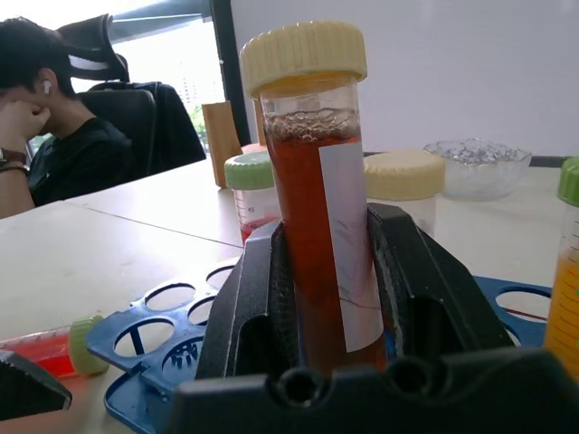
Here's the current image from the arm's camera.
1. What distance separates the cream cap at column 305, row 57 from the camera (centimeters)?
approximately 7.6cm
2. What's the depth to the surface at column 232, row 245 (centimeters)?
approximately 36.5cm
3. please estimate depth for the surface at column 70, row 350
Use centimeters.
approximately 18.8cm
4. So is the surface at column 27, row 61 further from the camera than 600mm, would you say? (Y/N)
Y
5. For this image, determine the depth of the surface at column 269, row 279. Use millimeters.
approximately 72mm
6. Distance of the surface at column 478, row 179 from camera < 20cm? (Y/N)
N
